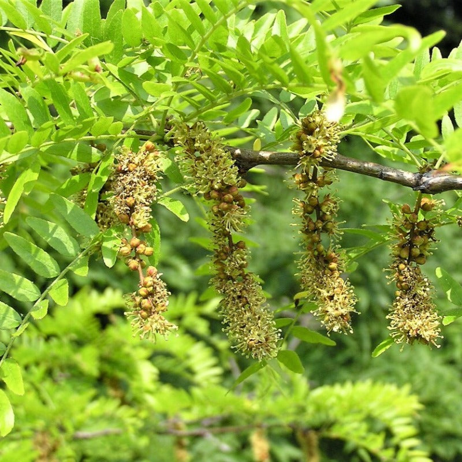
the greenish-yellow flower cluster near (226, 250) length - 7.9 cm
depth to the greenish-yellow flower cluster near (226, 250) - 31.9 cm
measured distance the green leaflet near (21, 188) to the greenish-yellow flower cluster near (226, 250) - 6.8 cm
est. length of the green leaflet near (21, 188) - 2.2 cm
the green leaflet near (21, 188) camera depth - 30.8 cm
